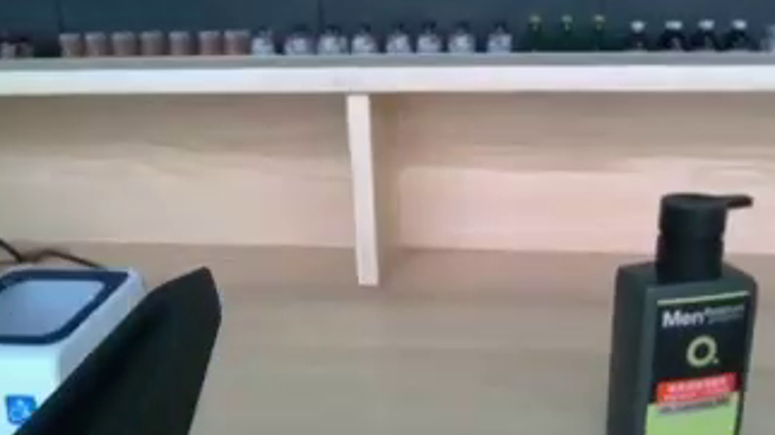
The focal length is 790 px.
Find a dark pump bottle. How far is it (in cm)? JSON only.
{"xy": [684, 342], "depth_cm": 35.7}
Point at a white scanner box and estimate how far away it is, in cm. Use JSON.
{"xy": [18, 342], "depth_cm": 39.4}
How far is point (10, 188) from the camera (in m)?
0.729
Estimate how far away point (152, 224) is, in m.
0.722
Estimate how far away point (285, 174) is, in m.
0.673
